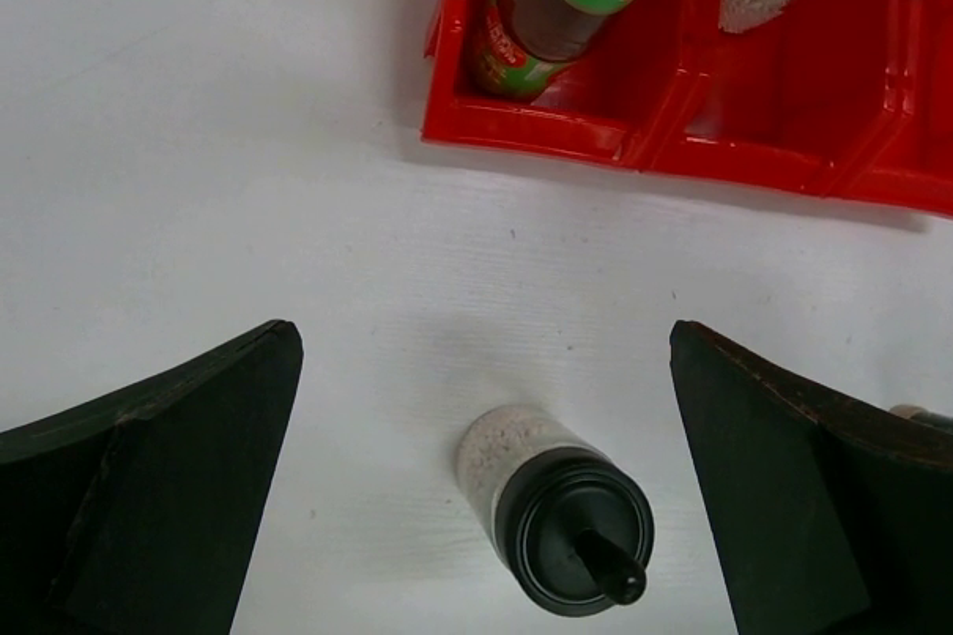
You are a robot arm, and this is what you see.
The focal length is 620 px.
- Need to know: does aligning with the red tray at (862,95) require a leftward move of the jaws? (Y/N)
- N
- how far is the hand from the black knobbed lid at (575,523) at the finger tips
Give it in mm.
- 121 mm, roughly.
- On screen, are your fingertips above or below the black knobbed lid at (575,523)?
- The fingertips appear above the black knobbed lid at (575,523) in the picture.
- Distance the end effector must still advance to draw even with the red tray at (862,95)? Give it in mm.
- Approx. 198 mm.
